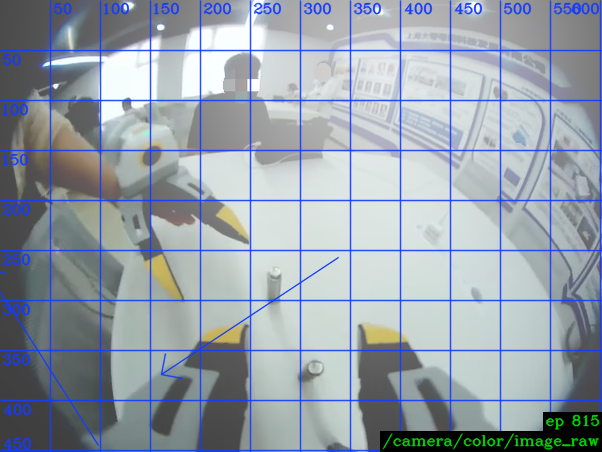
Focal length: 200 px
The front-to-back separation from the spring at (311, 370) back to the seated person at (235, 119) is 78.2 centimetres.
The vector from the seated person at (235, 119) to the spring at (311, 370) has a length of 113.4 centimetres.
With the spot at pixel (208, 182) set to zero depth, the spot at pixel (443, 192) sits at 21.5 centimetres.
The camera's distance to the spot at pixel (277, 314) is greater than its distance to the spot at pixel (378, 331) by 13.1 centimetres.
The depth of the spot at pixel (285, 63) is 310.2 centimetres.
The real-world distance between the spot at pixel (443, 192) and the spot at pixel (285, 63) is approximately 437.1 centimetres.
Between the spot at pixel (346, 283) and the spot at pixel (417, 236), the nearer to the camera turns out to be the spot at pixel (346, 283).
